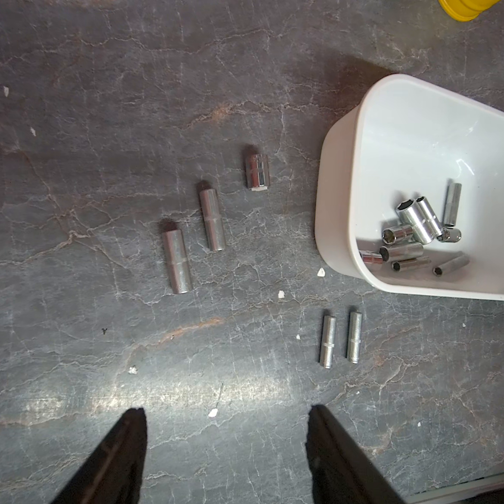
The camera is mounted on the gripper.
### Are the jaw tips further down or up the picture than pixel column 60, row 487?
up

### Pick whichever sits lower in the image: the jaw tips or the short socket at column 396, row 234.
the jaw tips

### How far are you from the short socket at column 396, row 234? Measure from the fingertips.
approximately 10.9 in

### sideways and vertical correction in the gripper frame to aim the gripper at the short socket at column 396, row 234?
right: 6.9 in / down: 1.0 in

